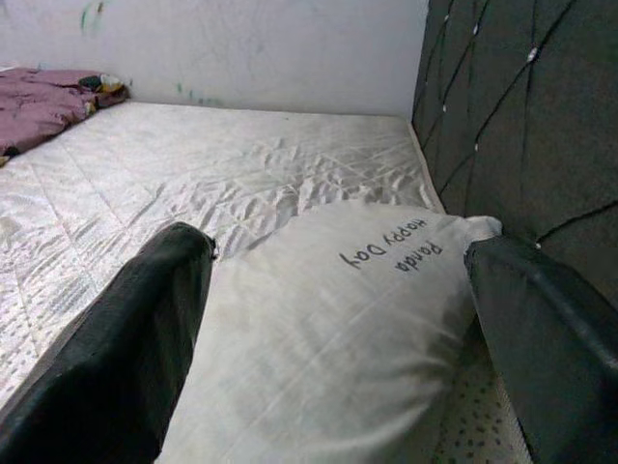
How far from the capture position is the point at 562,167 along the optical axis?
411mm

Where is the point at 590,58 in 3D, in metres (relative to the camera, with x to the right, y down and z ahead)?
(0.273, -0.166, 0.384)

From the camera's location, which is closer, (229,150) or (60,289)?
(60,289)

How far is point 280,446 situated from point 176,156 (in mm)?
910

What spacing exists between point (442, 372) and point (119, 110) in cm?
135.1

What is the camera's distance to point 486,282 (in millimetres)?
93

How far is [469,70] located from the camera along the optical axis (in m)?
0.731

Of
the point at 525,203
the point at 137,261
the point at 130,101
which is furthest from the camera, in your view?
the point at 130,101

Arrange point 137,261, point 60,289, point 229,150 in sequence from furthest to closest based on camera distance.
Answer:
point 229,150 > point 60,289 > point 137,261

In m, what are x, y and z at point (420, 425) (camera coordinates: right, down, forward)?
(0.094, 0.168, 0.336)

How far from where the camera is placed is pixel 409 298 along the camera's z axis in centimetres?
41.6

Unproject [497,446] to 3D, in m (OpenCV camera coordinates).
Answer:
(0.209, 0.241, 0.438)

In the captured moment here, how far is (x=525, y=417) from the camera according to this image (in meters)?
0.078

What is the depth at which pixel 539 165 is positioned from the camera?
0.458m

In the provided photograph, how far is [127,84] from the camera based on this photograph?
1.415m

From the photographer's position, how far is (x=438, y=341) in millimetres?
401

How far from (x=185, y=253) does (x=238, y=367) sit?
275mm

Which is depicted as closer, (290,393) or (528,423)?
(528,423)

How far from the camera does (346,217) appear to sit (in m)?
0.551

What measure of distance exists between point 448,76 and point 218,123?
28.07 inches

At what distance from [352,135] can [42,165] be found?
836mm

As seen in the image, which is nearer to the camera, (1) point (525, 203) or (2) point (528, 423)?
(2) point (528, 423)

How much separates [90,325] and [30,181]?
1.072m
